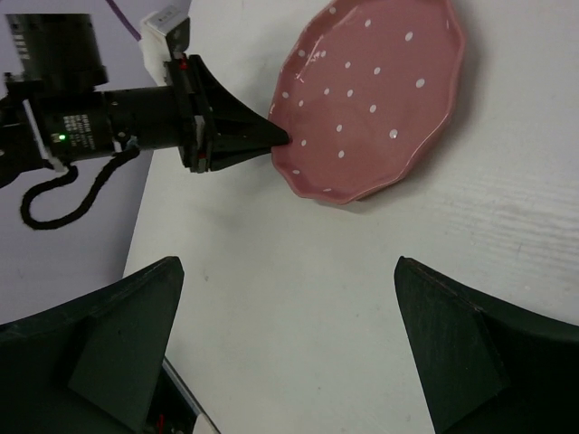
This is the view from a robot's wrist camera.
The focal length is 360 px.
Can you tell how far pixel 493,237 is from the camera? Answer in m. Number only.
0.217

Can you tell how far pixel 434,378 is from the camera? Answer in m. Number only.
0.108

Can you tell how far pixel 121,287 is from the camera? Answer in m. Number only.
0.107

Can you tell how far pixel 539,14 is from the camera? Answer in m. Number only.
0.217

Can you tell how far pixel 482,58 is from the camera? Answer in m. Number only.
0.239

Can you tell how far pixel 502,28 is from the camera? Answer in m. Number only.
0.232

